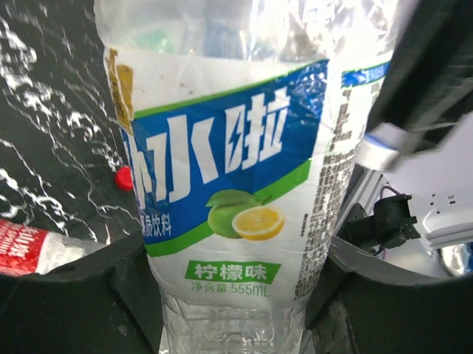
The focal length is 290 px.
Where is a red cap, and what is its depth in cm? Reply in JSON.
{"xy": [123, 181], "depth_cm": 39.3}
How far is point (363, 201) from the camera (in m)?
0.74
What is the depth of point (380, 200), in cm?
56.6
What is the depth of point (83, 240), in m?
0.35
